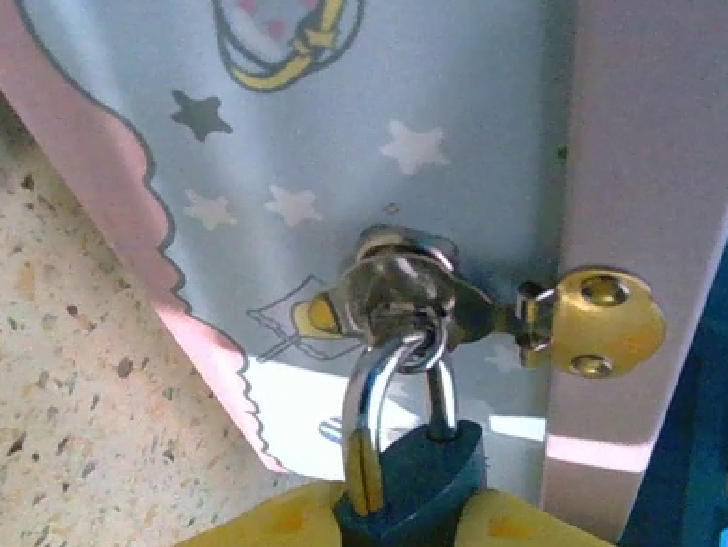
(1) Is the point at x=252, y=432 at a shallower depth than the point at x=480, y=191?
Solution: No
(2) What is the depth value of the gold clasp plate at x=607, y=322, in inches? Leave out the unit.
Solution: 3.3
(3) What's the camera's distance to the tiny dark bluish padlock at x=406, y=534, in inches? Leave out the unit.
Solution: 3.1
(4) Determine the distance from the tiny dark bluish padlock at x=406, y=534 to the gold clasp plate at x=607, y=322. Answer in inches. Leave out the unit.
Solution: 1.3
